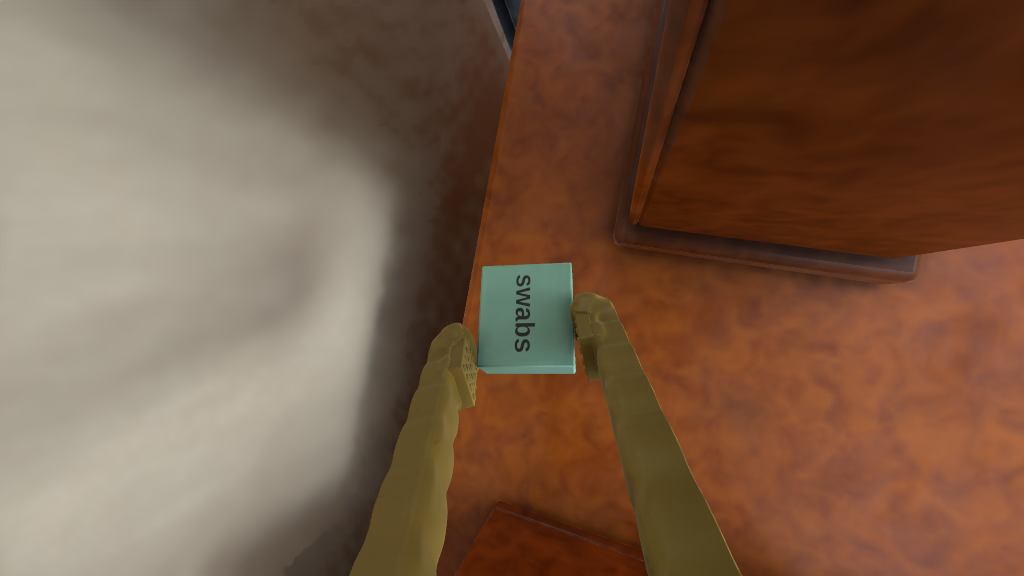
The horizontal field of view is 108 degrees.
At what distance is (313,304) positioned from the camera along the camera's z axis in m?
0.243

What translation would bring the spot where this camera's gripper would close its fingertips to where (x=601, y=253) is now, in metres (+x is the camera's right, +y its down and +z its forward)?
(0.054, -0.045, 0.077)

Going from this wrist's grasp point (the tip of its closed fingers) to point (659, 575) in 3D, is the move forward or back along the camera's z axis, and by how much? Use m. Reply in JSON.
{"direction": "back", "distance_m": 0.117}

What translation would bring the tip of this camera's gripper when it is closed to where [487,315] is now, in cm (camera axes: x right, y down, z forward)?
(-1.7, -0.9, 0.4)

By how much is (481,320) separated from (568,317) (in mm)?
40

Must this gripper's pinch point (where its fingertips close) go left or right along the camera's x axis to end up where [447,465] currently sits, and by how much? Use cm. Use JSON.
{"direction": "left", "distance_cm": 2.3}

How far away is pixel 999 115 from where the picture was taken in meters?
0.068

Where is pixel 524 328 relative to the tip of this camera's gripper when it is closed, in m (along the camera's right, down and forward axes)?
(0.000, -0.003, -0.001)

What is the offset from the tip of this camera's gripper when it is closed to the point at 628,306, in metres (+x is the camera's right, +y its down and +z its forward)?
(0.070, -0.010, 0.071)

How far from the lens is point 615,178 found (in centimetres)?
24.8

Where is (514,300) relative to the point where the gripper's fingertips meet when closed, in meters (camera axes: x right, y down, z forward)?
(-0.004, -0.016, 0.005)

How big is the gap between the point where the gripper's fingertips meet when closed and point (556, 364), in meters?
0.020

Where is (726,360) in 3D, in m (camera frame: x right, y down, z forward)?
(0.130, 0.044, 0.228)

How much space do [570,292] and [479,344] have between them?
0.159 ft

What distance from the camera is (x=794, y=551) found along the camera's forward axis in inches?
8.47

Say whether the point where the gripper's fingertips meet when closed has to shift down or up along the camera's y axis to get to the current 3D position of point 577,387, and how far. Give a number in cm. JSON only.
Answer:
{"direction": "down", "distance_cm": 4.5}

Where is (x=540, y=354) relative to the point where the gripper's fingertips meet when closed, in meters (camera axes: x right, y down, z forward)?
(0.007, 0.008, -0.007)

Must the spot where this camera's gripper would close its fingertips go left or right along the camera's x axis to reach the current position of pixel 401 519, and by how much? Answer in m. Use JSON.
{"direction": "left", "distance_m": 0.028}

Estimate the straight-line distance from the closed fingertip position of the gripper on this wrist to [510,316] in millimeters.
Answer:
11

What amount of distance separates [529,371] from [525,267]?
1.95 inches
